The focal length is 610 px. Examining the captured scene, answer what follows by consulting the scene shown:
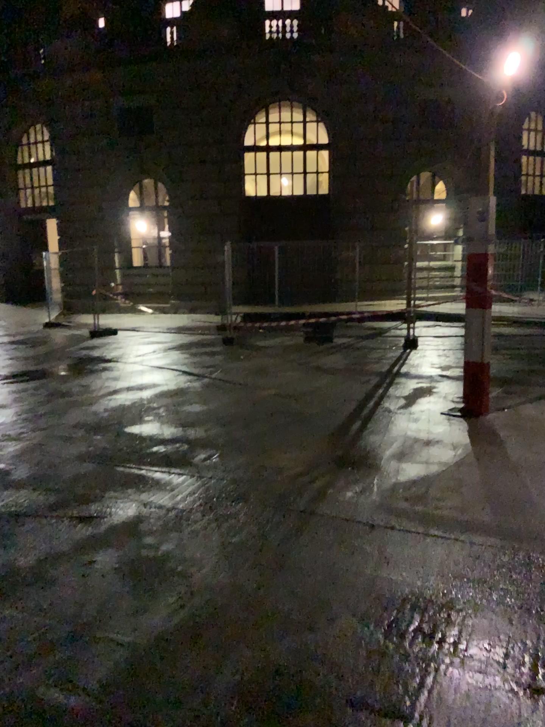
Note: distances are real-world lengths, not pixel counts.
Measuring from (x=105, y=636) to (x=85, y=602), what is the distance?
0.95ft

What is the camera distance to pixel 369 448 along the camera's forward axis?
15.1ft

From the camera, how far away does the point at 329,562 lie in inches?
112

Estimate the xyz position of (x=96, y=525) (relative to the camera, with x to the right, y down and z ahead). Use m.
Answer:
(-0.94, 0.92, 3.26)

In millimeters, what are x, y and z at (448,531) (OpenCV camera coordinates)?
(931, 922, 3180)

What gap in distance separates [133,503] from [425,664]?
1990 millimetres

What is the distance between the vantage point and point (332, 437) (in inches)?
193

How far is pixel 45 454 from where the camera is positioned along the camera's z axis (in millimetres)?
4449

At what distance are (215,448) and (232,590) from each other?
6.68 ft

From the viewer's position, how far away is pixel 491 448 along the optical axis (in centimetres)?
459

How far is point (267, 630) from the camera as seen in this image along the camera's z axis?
2324 millimetres

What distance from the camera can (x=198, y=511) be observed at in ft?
11.3

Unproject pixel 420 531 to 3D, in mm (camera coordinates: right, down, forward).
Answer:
(782, 922, 3182)

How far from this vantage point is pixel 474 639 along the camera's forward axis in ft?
7.46

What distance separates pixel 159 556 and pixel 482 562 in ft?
5.04

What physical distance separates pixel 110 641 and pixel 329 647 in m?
0.81

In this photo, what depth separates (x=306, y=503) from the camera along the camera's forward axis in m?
3.58
